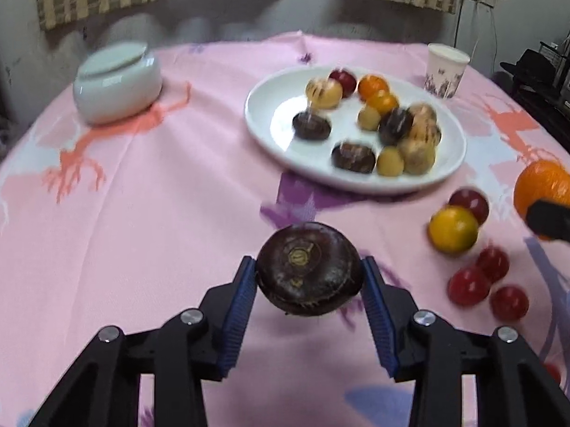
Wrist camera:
Q: By the rule that equal-sized things look smaller with distance, which of two equal-sized objects at these positions would seem largest, the dark purple fruit at pixel (311, 273) or the paper cup?
A: the dark purple fruit
Q: Turning the picture 90 degrees clockwise into portrait, which half would hold the paper cup, the bottom or top?
A: bottom
Q: Measuring how far the paper cup is from the dark purple fruit at pixel (311, 273), with the tape's end hooked on the dark purple fruit at pixel (311, 273), which way does the tape run across the photo: left or right?
A: right
